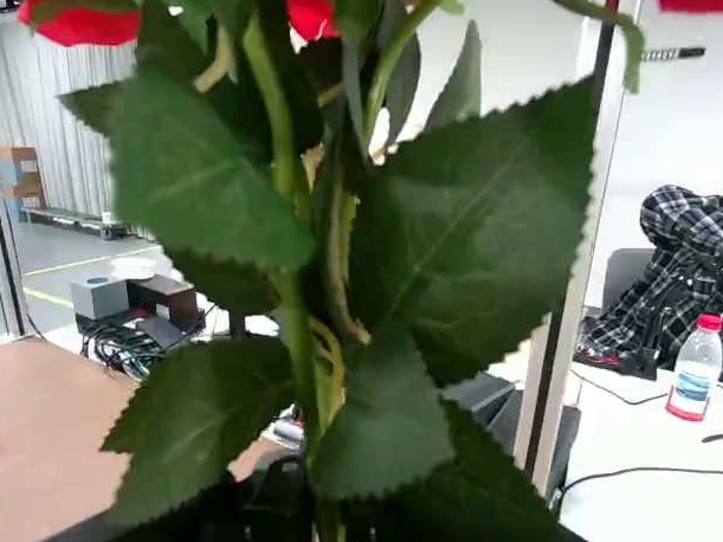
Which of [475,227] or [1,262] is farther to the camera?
[1,262]

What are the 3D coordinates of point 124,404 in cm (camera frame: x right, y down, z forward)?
(-43.6, 24.6, 84.1)

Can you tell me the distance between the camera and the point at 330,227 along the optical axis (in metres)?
0.08

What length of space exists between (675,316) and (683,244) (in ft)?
1.06

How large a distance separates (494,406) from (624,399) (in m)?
0.32

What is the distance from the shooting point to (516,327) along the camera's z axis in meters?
0.07

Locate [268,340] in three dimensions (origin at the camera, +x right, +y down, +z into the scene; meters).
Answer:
(-0.018, 0.013, 0.089)

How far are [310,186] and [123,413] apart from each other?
0.05 meters

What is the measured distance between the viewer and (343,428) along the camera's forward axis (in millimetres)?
76

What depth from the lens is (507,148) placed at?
0.07 meters

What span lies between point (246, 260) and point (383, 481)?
0.04 metres

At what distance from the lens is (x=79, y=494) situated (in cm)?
62.6

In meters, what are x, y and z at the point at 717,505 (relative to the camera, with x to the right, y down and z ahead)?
(0.517, 0.342, 0.649)

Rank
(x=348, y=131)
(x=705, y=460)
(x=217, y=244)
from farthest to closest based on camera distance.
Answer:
(x=705, y=460) → (x=348, y=131) → (x=217, y=244)

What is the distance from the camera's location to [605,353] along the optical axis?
42.77 inches

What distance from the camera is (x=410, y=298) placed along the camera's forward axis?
0.08 meters

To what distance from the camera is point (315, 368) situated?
0.289ft

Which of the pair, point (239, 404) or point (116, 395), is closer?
point (239, 404)

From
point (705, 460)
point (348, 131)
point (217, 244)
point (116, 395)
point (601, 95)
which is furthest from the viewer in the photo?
point (116, 395)

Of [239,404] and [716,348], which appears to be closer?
[239,404]

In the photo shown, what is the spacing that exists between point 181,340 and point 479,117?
1.03 metres

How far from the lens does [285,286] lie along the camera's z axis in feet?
0.27
